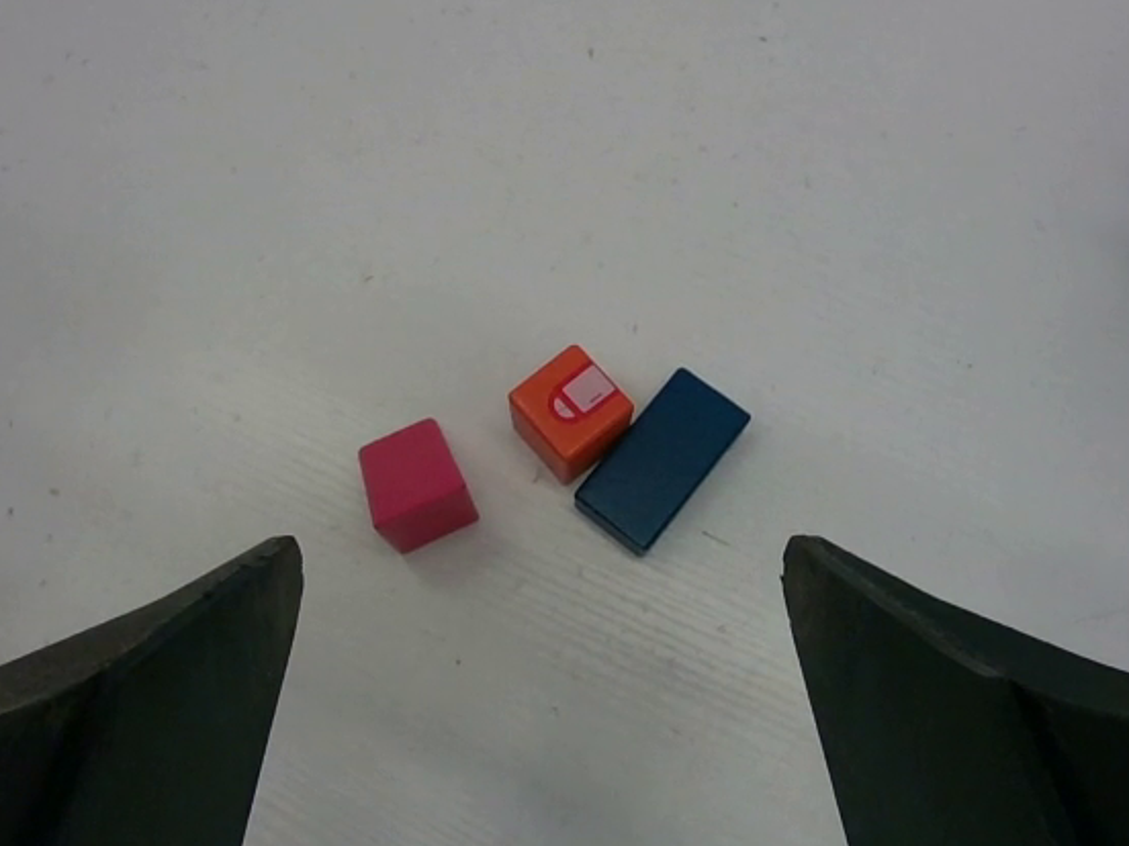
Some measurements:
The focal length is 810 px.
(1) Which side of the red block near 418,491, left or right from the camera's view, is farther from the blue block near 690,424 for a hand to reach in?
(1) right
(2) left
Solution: (2)
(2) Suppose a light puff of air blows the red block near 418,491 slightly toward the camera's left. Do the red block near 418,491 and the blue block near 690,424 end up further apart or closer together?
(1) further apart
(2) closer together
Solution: (1)
